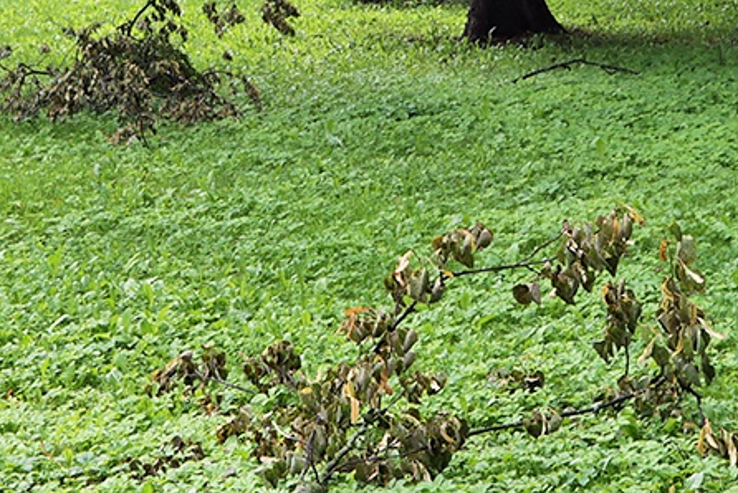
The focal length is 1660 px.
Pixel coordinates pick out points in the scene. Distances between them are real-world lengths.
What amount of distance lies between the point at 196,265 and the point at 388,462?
3144 mm

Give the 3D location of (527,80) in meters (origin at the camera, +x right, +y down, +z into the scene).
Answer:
(1.19, -1.25, 12.60)

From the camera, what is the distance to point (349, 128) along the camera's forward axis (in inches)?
429

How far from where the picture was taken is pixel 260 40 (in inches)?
643

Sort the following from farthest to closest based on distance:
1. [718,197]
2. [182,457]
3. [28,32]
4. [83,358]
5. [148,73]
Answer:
1. [28,32]
2. [148,73]
3. [718,197]
4. [83,358]
5. [182,457]

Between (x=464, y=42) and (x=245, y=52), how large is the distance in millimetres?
2063

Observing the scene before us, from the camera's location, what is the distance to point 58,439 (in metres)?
5.66

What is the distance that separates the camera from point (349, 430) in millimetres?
5302

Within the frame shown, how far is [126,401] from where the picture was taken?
6079 mm

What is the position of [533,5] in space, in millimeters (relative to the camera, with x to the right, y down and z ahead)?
(1481, -2173, 15132)

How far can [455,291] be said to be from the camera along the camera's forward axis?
23.7ft

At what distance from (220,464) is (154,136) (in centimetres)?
590

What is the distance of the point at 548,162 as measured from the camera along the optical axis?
9498 mm

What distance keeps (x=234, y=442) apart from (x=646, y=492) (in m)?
1.42

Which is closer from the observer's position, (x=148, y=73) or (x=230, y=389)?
(x=230, y=389)

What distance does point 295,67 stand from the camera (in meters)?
14.3

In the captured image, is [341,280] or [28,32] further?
[28,32]

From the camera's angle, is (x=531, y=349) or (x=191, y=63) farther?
(x=191, y=63)

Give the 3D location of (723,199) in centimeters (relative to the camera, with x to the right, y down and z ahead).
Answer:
(177, -23, 841)

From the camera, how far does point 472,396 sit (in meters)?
5.94

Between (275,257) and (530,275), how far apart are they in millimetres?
1302

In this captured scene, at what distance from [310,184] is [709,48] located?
5719 mm

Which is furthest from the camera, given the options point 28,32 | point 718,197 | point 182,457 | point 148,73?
point 28,32
